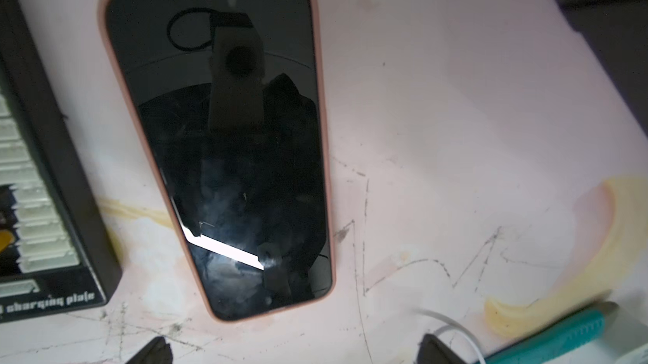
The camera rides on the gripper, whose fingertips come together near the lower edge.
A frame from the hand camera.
**Question:** need to line up on the phone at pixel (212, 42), how much each way
(in centimeters)
**Answer:** About 2.9 centimetres left and 9.4 centimetres up.

**Question:** How far forward is the phone, measured from the fingertips along where the gripper points (centimeters)?
**Answer:** 4.5 centimetres more.

